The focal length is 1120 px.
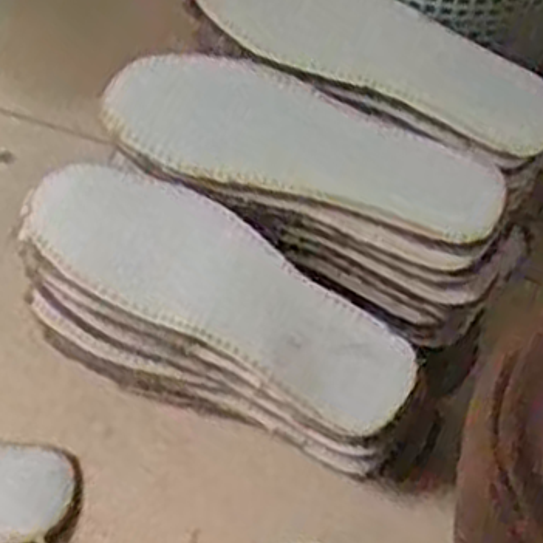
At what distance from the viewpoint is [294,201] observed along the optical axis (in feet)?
2.136

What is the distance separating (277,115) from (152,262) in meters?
0.126

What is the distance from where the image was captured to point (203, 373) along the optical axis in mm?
648

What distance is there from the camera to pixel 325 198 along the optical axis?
650 mm

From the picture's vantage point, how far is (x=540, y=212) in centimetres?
78.8

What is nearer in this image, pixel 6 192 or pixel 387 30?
pixel 387 30

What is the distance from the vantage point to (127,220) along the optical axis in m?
0.634

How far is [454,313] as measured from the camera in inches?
25.67

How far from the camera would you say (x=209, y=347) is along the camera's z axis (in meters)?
0.607

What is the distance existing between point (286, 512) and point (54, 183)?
23.3 cm

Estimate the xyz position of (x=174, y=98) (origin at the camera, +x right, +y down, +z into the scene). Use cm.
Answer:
(-5.7, -10.3, 66.3)

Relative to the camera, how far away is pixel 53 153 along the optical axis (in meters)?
0.816

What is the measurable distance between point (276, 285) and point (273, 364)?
4.5 centimetres

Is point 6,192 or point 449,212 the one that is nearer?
point 449,212

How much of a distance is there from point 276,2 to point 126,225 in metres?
0.171

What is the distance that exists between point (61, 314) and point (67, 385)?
5.8 cm

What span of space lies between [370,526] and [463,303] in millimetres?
143

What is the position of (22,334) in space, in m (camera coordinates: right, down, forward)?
(-0.158, 0.040, 0.731)

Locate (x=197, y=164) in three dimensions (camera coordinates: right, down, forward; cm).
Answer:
(-4.3, -6.3, 65.6)

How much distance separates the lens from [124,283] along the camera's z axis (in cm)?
61.1
